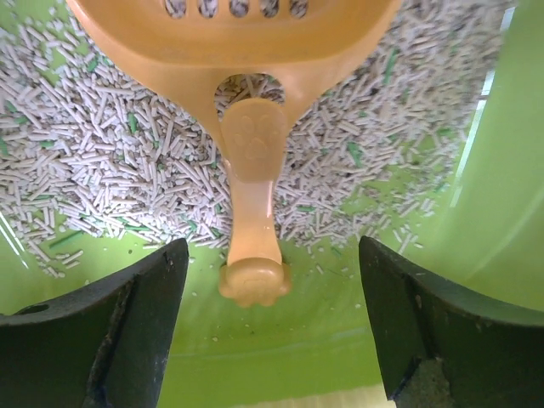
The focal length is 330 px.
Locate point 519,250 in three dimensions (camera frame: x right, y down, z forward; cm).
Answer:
(11.7, 2.2, 15.9)

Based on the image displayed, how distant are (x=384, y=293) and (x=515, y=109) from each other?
0.11m

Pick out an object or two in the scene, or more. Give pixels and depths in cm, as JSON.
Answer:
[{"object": "orange slotted scoop", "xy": [252, 162], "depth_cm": 12.7}]

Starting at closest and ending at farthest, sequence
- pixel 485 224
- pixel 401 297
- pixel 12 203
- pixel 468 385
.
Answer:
pixel 468 385 < pixel 401 297 < pixel 12 203 < pixel 485 224

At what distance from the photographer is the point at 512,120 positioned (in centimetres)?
15.0

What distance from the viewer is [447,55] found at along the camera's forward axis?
142mm

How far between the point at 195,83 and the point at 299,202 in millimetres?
83

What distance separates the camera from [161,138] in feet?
0.46

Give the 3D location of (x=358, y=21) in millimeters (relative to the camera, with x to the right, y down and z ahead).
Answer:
(27, -61, 109)

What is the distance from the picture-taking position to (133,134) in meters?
0.14

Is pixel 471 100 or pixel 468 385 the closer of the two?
pixel 468 385

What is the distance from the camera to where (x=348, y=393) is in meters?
0.16

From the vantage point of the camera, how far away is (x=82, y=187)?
15.0 cm

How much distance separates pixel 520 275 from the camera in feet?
0.52

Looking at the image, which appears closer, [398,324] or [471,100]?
[398,324]

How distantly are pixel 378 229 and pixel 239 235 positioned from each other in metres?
0.08

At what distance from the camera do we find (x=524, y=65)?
139 millimetres

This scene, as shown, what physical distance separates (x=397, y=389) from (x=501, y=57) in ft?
0.47
